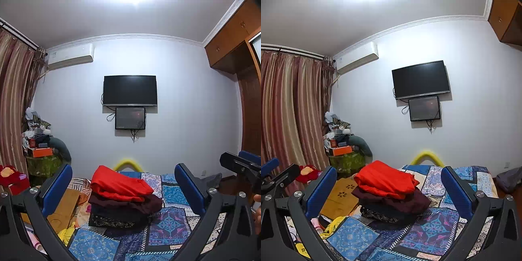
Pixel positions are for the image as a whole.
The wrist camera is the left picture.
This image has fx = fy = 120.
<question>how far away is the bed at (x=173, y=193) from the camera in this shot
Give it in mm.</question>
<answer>Depth: 759 mm.</answer>
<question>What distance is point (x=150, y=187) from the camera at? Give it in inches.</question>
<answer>Roughly 19 in from the viewpoint.</answer>
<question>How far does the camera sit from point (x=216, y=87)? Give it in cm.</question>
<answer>161 cm.</answer>
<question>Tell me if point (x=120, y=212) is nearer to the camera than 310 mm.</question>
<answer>No.</answer>
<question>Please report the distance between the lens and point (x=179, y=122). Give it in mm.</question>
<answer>Looks like 1634 mm.</answer>
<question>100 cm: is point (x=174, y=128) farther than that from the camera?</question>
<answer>Yes.</answer>
